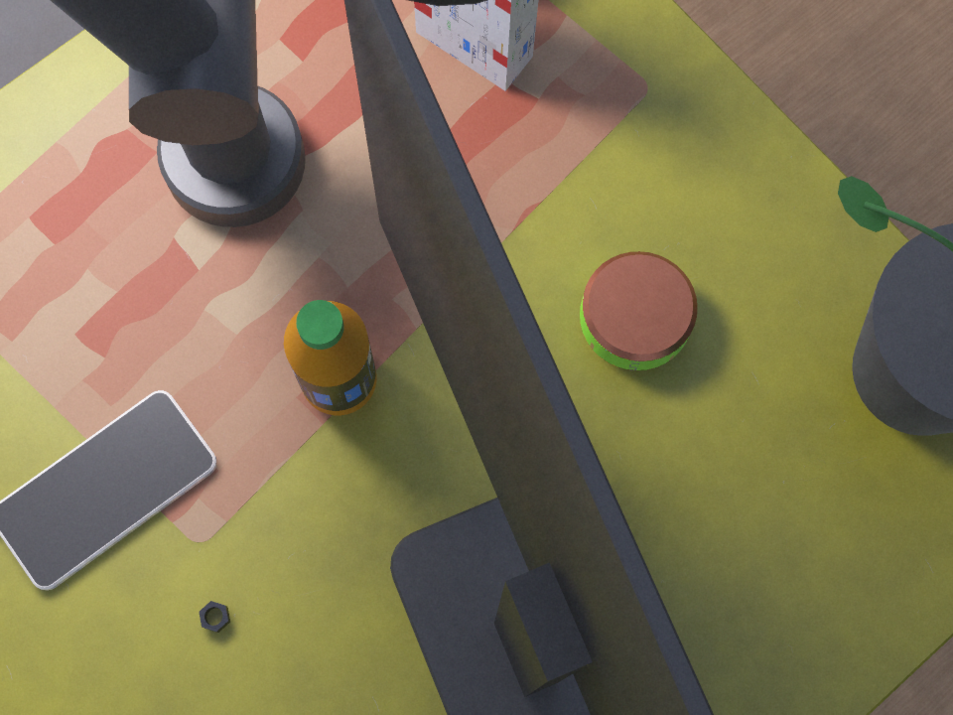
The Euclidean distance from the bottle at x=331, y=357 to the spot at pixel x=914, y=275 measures 39 centimeters.
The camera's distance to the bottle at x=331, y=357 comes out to 91 centimeters.
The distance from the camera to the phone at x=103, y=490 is 100 centimeters.
